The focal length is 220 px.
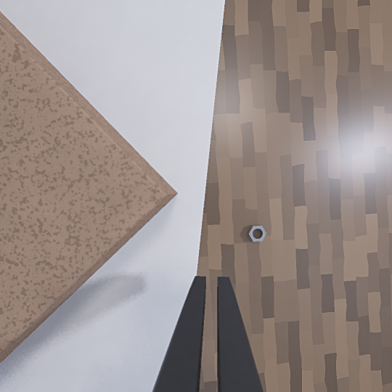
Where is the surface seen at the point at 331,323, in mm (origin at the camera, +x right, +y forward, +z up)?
(121, 183, -113)

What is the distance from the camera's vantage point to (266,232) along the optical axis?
0.182 m

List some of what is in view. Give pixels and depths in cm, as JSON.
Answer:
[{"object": "nut", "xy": [260, 237], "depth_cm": 17.8}]

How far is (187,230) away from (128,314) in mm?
82

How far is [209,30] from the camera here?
176 mm

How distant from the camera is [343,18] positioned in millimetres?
176

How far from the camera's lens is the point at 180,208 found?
18.0 cm

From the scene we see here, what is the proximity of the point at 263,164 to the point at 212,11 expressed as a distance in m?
0.130

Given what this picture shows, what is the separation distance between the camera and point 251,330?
185mm

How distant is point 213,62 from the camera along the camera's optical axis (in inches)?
6.95

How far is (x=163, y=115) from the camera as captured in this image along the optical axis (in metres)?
0.178

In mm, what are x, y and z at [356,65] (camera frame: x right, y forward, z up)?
(140, 177, 113)

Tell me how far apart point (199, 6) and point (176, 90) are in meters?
0.069

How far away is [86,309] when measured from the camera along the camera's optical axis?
0.602ft

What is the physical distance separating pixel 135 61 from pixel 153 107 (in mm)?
37
